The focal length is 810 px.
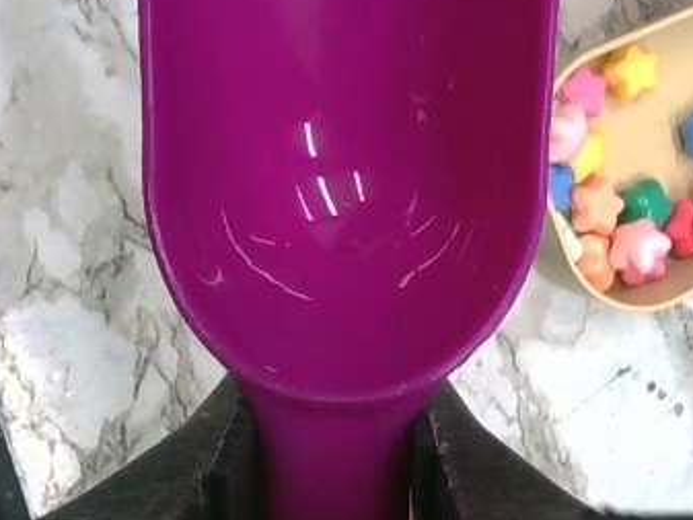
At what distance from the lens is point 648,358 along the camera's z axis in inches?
13.98

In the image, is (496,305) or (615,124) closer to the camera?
(496,305)

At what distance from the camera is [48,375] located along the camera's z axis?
11.70 inches

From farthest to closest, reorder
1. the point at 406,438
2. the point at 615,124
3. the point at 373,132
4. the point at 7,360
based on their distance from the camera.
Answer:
1. the point at 615,124
2. the point at 7,360
3. the point at 373,132
4. the point at 406,438

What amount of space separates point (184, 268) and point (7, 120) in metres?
0.195

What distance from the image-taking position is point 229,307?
0.124m

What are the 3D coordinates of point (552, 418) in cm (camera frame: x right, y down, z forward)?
(9.0, 6.9, 34.7)

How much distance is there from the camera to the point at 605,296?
324mm

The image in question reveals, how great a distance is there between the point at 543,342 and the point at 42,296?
20.1cm

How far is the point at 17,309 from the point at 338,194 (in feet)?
0.641

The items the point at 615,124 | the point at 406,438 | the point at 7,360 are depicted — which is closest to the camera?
the point at 406,438

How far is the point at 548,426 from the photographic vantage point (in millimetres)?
347

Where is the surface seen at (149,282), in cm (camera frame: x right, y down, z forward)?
(-7.3, 0.8, 30.2)

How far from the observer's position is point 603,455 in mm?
355

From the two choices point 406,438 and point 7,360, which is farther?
point 7,360

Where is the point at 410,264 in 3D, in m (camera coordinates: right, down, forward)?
(0.011, 0.001, 0.132)

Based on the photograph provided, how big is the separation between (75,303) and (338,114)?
19.0cm

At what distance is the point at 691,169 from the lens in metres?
0.343

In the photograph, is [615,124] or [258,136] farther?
[615,124]

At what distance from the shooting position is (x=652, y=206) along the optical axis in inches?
12.84

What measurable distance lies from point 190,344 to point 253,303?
0.188 metres

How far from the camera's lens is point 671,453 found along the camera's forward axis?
0.363 meters

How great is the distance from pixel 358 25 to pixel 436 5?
0.045 ft
